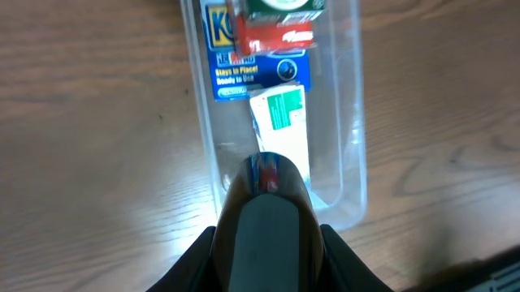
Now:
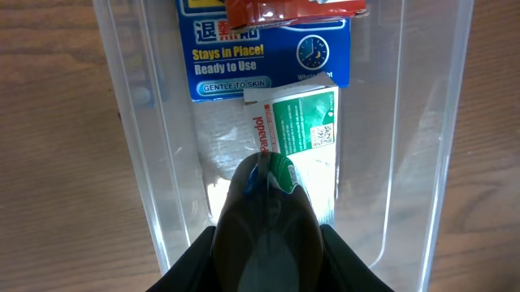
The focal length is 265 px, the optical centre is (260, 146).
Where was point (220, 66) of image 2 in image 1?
[232, 79]
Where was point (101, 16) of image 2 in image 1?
[152, 52]
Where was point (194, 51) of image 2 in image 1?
[216, 70]
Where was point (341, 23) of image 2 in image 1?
[302, 52]
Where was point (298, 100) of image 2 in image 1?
[281, 95]
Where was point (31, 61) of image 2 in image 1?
[104, 81]
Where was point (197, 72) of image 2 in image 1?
[218, 83]
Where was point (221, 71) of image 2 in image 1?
[232, 82]
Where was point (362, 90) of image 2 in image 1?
[320, 95]
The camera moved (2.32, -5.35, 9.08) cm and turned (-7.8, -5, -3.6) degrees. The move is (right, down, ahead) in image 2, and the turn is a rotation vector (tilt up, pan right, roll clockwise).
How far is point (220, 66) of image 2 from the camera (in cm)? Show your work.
In image 1: (232, 79)
Lens distortion: small
Corrected for the turn = (232, 79) rotated by (7.8, 5, 3.6) degrees = (260, 38)
Disparity in x = 260 - 220 = 40 px
Pixels from centre = 260 - 260 = 0 px
Depth = (focal length * move right - pixels from centre * move ahead) / disparity = (265 * 2.32 - 0 * 9.08) / 40 = (614.8 - 0) / 40 = 614.8 / 40 = 15.4 cm
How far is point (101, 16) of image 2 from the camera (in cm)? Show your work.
In image 1: (152, 52)
Lens distortion: small
Corrected for the turn = (152, 52) rotated by (7.8, 5, 3.6) degrees = (180, 7)
Disparity in x = 180 - 101 = 79 px
Pixels from centre = 180 - 260 = -80 px
Depth = (focal length * move right - pixels from centre * move ahead) / disparity = (265 * 2.32 - (-80) * 9.08) / 79 = (614.8 - (-726.4)) / 79 = 1341.2 / 79 = 17.0 cm
